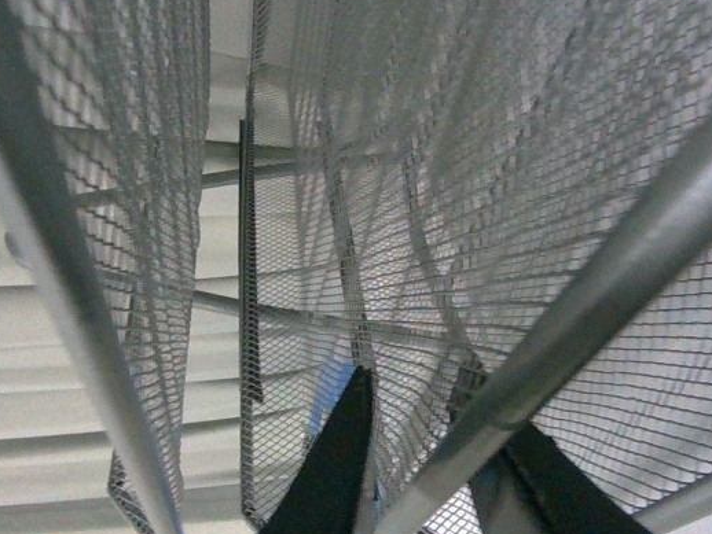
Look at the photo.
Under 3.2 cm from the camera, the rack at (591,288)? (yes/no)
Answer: no
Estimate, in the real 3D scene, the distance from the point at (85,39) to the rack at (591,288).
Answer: 8.5 cm
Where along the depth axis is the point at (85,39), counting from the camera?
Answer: 8.4 cm
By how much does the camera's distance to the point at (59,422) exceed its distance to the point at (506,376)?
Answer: 61.1 cm
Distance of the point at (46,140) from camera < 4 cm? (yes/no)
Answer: no
